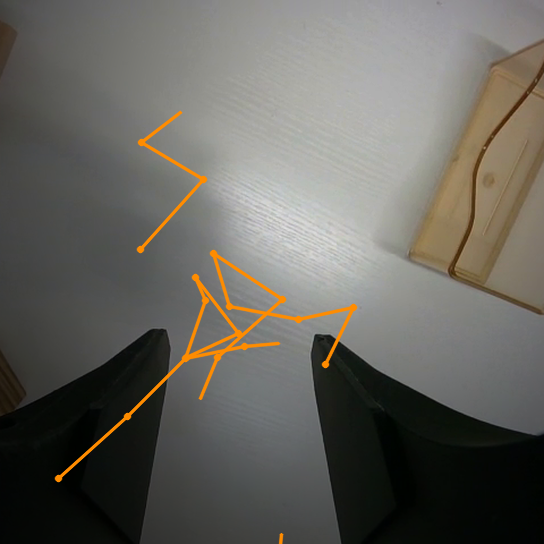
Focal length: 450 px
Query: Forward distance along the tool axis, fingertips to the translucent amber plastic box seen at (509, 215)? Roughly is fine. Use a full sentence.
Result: Moving straight along its axis, the tool tip reaches the level of the translucent amber plastic box seen at (509, 215) after 18 cm.
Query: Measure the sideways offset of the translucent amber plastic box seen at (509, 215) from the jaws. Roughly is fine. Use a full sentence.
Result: Lining my fingers up with the translucent amber plastic box seen at (509, 215) takes a sideways move of 21 cm to the right.
